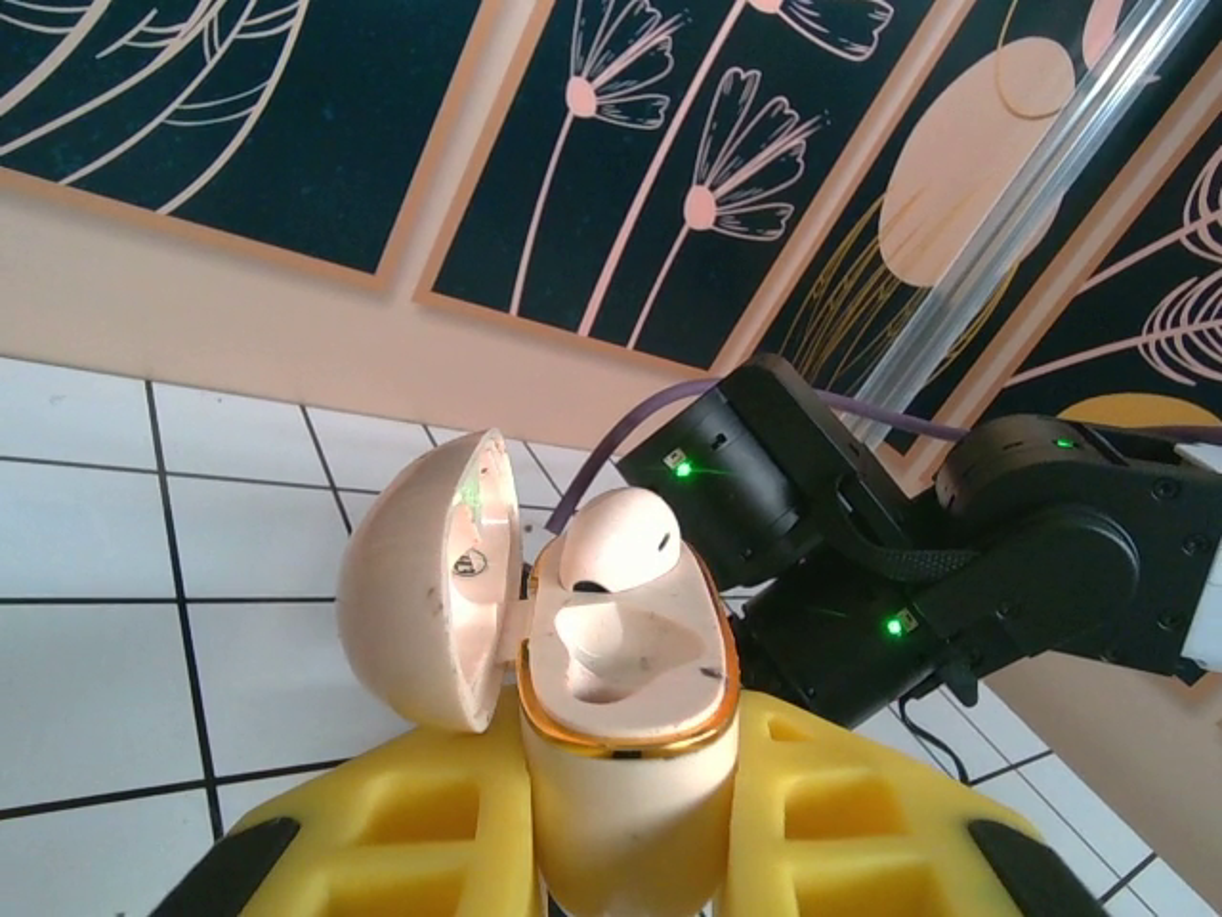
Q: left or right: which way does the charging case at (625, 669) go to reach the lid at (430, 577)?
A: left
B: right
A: A
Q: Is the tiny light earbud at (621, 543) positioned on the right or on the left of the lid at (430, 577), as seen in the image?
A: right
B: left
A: A
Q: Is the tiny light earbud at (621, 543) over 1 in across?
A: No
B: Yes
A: A
